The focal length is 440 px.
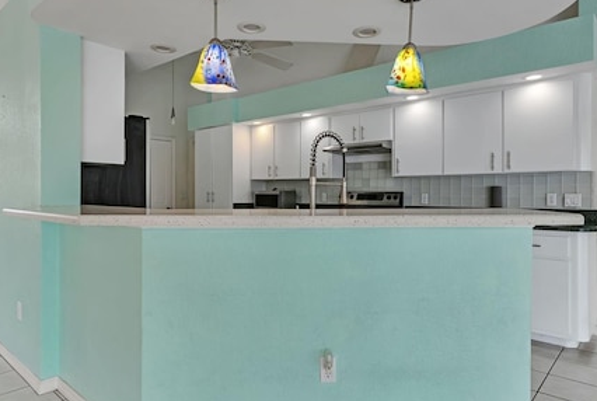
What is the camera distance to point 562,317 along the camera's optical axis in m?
3.40

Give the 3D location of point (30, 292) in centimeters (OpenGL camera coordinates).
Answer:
(-169, -58, -266)

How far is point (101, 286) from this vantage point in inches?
84.3

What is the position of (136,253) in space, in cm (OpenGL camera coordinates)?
(-71, -23, -188)

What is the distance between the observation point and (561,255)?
11.2 feet

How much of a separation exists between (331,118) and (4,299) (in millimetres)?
3811

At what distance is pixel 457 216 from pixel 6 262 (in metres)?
3.01

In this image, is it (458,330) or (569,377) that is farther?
(569,377)

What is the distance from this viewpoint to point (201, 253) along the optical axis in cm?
187

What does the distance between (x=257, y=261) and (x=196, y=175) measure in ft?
15.9

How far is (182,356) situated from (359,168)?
3978mm

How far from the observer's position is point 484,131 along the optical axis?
4.18 metres

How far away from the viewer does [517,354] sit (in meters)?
1.99

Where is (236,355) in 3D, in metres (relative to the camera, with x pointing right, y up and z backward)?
(-0.28, -0.68, -1.90)

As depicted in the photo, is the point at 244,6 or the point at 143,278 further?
the point at 244,6

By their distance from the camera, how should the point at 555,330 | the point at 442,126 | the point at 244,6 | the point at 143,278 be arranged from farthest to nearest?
1. the point at 442,126
2. the point at 555,330
3. the point at 244,6
4. the point at 143,278

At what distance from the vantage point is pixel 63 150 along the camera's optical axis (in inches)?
106

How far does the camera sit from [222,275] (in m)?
1.88

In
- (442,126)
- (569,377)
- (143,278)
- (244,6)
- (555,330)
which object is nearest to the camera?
(143,278)

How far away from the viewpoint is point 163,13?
2346mm

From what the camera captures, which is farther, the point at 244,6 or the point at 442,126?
the point at 442,126

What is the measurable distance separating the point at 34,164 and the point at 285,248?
1803 millimetres

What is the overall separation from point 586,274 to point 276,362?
279cm
